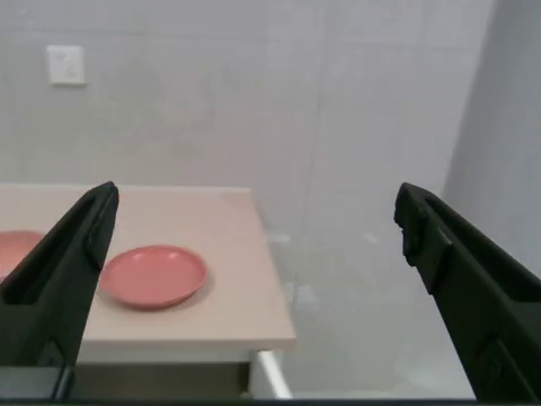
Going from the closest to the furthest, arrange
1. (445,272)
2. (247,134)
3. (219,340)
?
1. (445,272)
2. (219,340)
3. (247,134)

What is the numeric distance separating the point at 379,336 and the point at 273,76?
0.977 metres

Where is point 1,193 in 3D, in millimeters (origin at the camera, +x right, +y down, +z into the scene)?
(-669, -24, 855)

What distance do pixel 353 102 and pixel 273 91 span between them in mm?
209

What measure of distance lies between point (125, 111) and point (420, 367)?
1306 mm

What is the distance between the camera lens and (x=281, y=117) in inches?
37.86

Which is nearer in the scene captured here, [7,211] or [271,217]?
[7,211]

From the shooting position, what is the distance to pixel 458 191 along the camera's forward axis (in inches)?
41.84

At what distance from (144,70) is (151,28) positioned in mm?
95

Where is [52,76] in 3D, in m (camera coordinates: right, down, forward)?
(-0.523, -0.305, 0.836)

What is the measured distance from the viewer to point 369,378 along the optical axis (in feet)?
4.764

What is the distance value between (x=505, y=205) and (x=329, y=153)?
42.3 cm

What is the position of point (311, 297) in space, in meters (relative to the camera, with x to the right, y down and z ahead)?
(0.131, 0.309, 1.233)

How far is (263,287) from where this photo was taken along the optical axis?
590 millimetres

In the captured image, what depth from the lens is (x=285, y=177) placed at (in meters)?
1.036

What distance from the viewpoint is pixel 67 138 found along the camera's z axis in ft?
2.963

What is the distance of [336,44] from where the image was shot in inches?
35.62

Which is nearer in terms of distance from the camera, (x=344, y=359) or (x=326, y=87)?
(x=326, y=87)

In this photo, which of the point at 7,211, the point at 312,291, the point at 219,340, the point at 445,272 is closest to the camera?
the point at 445,272

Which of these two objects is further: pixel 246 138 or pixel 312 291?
pixel 312 291

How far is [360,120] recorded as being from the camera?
0.994 meters

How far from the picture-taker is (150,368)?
0.484 m

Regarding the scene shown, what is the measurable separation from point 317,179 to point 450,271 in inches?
37.63
